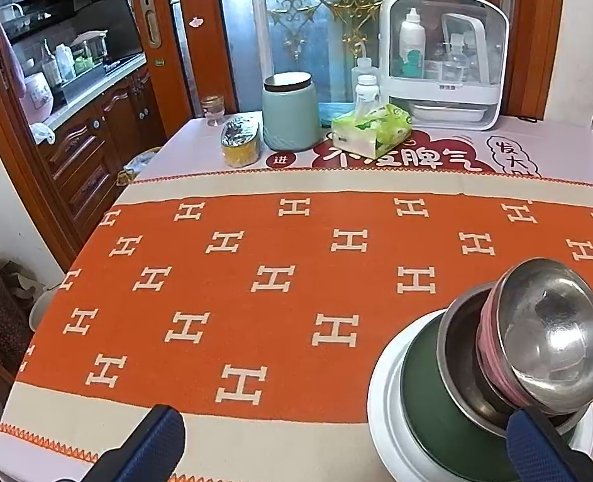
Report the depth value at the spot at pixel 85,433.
338 mm.
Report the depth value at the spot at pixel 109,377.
392 mm.
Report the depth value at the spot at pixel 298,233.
540 mm.
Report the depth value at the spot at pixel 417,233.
515 mm.
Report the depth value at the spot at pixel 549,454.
70 mm.
